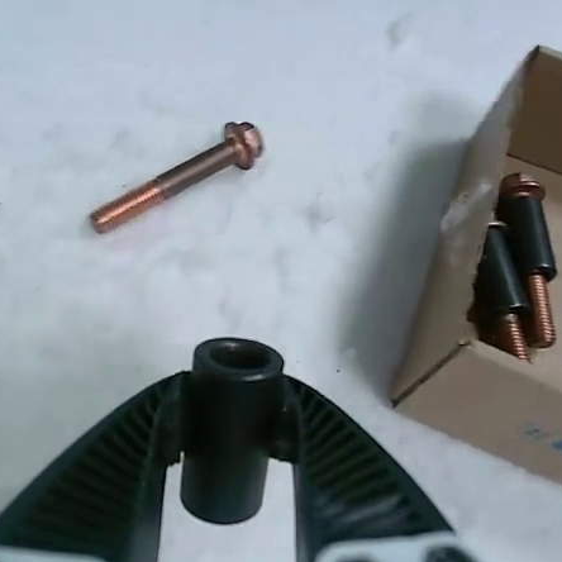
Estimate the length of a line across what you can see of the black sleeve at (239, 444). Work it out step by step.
Actual span ~ 4.1 cm
Endpoints: (239, 339), (239, 523)
Span in pixels = 523 - 339 = 184 px
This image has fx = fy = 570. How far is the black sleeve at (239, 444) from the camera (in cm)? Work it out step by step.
Distance = focal length * actual span / span in pixels = 570 * 4.1 / 184 = 12.7 cm
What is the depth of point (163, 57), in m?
0.270
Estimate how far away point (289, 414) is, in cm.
12.2
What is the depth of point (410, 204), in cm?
24.3
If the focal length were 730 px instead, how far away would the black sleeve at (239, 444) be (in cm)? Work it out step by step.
Distance = focal length * actual span / span in pixels = 730 * 4.1 / 184 = 16.3 cm
